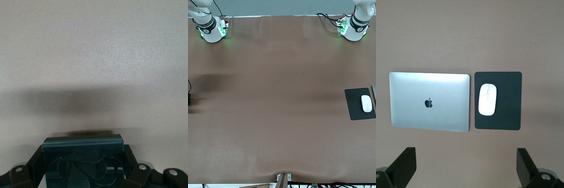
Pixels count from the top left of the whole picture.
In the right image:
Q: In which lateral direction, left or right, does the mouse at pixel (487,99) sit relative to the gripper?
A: right
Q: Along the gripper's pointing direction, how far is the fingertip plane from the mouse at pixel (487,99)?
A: 44 centimeters
